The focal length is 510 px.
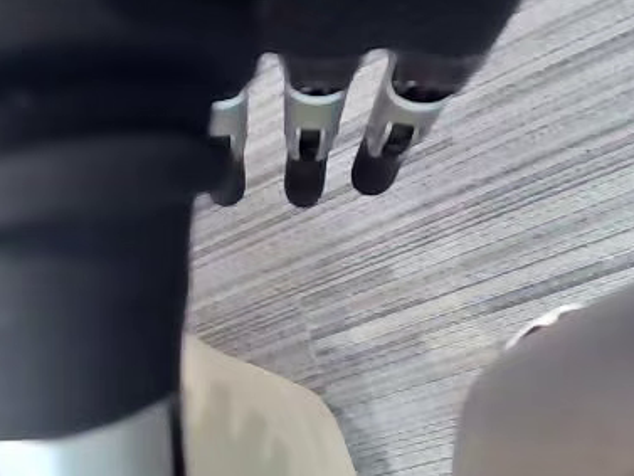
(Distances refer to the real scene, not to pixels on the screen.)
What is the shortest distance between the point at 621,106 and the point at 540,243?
0.546ft

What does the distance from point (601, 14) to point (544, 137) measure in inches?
6.06

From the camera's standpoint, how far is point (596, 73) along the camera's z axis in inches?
25.46

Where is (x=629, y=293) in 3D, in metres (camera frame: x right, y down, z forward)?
(0.074, 0.014, 0.136)

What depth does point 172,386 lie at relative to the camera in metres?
0.060

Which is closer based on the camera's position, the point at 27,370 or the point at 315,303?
the point at 27,370

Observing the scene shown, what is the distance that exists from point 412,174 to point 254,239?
211 mm

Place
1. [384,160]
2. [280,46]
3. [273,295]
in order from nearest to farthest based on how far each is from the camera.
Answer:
[280,46], [384,160], [273,295]

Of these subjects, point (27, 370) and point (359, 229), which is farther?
point (359, 229)

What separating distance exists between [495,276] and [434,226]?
88 mm

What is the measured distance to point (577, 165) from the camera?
61.6cm

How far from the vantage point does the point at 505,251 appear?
59.9 cm

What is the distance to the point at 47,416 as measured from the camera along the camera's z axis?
49 millimetres

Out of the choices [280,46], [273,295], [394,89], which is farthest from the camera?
[273,295]

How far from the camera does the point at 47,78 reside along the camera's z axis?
0.150 ft

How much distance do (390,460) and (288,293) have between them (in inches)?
9.04

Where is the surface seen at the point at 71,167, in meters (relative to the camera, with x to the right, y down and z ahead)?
(-0.024, -0.007, 0.047)

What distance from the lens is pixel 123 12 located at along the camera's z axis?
4.8cm

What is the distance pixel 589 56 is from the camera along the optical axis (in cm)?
65.6

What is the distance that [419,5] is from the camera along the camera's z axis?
7.9cm

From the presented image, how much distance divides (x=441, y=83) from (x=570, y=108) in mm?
585

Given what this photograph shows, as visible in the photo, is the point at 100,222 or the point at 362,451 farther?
the point at 362,451

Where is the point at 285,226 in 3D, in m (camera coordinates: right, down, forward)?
(-0.043, -0.015, 0.681)
